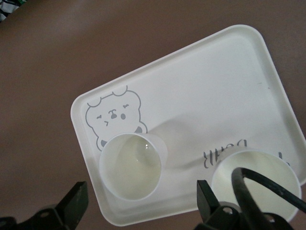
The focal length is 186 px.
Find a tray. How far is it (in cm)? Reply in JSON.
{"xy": [205, 106], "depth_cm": 26.4}
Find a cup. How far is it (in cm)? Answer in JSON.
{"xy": [130, 165], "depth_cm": 28.1}
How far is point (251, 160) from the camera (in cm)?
24.3
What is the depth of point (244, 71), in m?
0.249
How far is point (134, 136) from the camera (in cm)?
29.1
